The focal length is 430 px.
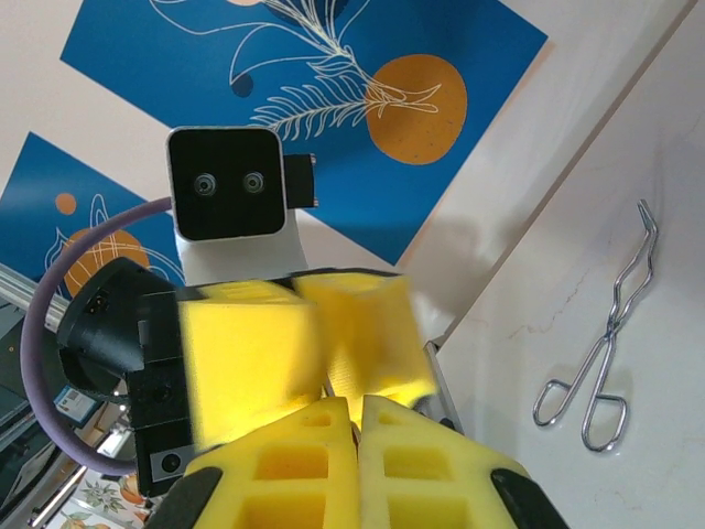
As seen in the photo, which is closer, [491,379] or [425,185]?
[491,379]

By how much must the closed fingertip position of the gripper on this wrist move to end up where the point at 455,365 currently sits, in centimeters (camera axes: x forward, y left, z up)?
(53.1, -15.1, -11.2)

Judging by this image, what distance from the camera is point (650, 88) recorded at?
0.557 metres

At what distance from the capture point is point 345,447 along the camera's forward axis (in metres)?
0.069

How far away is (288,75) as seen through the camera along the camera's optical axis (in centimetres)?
65.7

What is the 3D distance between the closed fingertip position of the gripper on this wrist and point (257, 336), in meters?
0.029

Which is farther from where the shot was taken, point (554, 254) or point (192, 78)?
point (192, 78)

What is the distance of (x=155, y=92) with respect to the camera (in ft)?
2.202

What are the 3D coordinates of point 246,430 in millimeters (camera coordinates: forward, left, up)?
(87, 21, -33)

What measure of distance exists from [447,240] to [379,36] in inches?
12.96

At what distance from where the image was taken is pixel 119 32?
2.131ft

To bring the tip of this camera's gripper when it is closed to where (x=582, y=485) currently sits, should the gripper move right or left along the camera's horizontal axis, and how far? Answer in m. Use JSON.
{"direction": "right", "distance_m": 0.175}

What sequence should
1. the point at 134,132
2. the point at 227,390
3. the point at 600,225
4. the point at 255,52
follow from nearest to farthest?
the point at 227,390, the point at 600,225, the point at 255,52, the point at 134,132

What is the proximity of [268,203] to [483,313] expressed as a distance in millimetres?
527

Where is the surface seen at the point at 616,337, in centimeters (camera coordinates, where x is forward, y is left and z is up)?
(37.5, -23.2, -6.4)

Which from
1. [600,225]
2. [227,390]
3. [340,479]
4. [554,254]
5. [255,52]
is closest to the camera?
[340,479]

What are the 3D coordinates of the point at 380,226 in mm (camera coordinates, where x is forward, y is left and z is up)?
(711, -50, 62)

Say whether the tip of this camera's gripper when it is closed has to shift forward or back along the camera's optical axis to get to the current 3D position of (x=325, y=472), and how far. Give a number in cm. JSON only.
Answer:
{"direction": "back", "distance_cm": 2.5}

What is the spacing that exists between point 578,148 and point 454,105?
207 millimetres

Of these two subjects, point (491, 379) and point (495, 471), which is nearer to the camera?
point (495, 471)

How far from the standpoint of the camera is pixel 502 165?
68.0cm

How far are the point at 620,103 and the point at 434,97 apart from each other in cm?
27.0

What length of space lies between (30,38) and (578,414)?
0.886 m

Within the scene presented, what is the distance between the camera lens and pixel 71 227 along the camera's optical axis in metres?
0.750

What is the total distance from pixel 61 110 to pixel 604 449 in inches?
33.34

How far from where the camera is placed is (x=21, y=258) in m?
0.777

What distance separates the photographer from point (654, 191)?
437 millimetres
